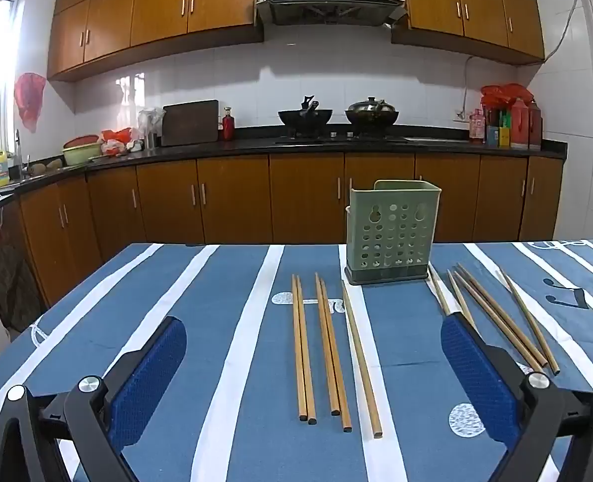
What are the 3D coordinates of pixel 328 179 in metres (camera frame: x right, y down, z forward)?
(0.158, -0.307, 1.521)

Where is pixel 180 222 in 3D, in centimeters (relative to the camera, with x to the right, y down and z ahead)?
(-63.4, -9.9, 160.1)

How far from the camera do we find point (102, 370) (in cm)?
26.6

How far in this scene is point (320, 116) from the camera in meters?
1.578

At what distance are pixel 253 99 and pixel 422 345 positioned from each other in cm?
195.2

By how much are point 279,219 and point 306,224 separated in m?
0.142

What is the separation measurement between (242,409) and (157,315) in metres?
0.200

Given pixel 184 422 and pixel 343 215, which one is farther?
pixel 343 215

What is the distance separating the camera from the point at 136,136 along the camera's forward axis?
1914 mm

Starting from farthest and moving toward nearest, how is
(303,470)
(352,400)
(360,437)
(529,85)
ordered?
(529,85)
(352,400)
(360,437)
(303,470)

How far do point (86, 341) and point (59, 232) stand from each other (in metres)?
1.409

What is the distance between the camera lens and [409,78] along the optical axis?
181.4 cm

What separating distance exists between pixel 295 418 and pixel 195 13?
6.391ft

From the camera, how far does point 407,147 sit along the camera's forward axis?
4.771 feet

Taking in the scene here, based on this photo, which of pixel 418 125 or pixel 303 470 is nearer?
pixel 303 470

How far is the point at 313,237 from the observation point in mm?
1634

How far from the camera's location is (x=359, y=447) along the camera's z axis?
19.7 cm

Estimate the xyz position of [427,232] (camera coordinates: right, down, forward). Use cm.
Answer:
(19.1, -1.2, 42.4)

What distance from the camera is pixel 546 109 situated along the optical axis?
1.509m

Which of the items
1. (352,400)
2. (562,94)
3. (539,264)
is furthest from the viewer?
(562,94)

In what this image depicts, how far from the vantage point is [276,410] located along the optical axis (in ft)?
0.782

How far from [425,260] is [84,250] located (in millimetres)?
1794

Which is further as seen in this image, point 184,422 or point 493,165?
point 493,165
